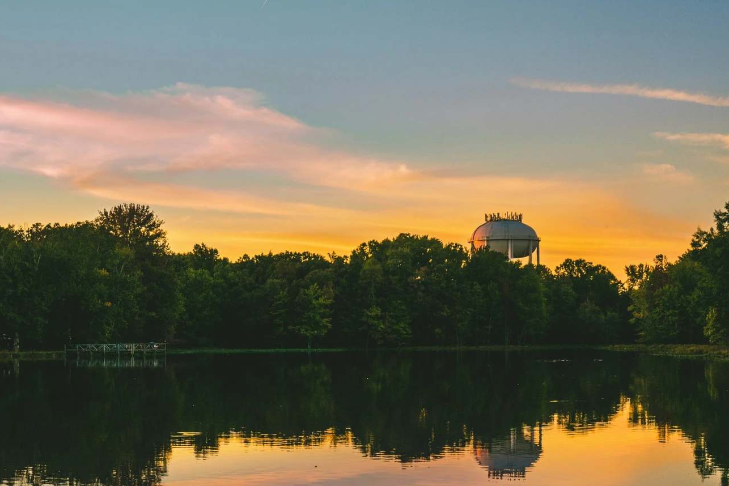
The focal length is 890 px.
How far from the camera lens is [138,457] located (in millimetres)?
19072

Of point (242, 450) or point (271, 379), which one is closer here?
point (242, 450)

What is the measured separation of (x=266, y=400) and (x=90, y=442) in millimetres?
13771

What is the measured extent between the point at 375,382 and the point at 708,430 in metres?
23.2

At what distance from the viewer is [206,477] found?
16680 millimetres

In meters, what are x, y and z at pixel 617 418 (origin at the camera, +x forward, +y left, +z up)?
(28.60, -8.02, -5.63)

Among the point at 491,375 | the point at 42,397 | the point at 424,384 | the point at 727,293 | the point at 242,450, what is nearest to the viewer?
the point at 242,450

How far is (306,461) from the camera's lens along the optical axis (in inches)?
734

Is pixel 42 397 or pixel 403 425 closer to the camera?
pixel 403 425

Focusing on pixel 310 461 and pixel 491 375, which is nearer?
pixel 310 461

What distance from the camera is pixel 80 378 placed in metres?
49.6

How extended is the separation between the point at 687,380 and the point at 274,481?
37.9 m

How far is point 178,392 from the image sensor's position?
3886 centimetres

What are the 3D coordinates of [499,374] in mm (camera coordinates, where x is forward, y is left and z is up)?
(56156, -8429, -8273)

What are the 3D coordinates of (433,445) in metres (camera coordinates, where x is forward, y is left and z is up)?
(21.35, -1.65, -4.89)

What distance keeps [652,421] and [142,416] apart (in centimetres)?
1598

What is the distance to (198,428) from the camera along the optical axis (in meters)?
24.6

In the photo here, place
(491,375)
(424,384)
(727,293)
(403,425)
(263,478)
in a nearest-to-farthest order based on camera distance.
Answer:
(263,478), (403,425), (424,384), (491,375), (727,293)

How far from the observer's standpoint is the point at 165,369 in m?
62.0

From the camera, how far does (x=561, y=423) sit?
87.2 feet

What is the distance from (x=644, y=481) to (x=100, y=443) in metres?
12.6

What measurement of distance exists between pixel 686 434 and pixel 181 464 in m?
14.1

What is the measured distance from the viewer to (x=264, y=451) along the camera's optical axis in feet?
66.3
